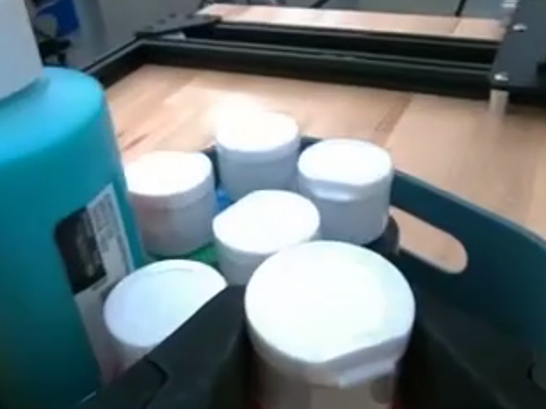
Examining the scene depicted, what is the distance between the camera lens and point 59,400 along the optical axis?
13.4 centimetres

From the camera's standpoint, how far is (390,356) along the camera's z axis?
8.6 cm

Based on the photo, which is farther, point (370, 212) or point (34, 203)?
point (370, 212)

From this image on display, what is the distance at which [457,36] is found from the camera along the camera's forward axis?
47.7 centimetres

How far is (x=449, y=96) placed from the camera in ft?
1.40

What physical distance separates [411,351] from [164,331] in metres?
0.05

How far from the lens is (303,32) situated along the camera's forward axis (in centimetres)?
51.6

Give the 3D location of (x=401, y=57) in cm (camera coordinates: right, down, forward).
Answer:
(9.9, -11.3, 44.8)

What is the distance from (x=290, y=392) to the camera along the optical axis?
8.7 cm

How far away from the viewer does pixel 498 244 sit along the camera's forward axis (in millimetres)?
167

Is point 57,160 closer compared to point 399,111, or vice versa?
point 57,160

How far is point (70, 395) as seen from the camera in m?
0.14

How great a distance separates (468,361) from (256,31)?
0.49 m

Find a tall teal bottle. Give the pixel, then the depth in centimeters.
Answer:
(2, 196), 10.3 centimeters

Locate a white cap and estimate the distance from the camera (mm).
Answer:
[328, 328], 87 mm

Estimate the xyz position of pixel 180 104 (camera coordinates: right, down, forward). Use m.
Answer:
(-0.072, -0.078, 0.450)

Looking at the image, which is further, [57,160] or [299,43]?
[299,43]

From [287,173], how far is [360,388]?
0.10 metres
